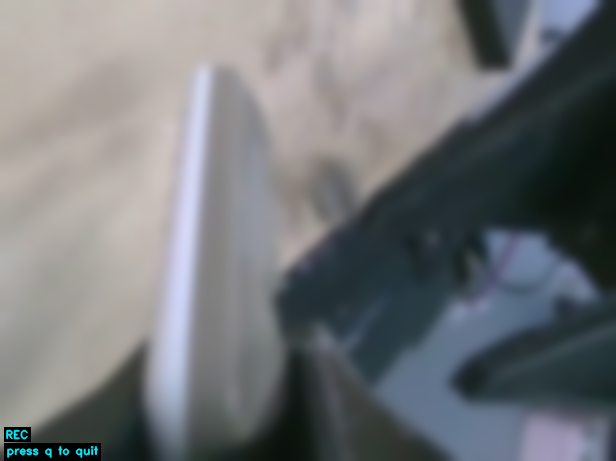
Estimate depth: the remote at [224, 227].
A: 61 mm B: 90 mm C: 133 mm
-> C
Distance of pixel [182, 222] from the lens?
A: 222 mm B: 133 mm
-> B
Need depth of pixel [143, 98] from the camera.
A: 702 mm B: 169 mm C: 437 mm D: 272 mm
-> D
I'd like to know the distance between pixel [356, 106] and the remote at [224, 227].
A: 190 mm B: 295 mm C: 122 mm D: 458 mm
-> B
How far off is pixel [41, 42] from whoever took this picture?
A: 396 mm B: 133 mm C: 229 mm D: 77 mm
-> C
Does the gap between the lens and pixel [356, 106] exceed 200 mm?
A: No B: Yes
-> B
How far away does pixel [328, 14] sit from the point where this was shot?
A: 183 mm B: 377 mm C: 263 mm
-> B
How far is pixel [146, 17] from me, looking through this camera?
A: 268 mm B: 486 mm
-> A
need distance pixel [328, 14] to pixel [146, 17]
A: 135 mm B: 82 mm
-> A
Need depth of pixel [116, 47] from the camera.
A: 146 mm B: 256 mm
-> B
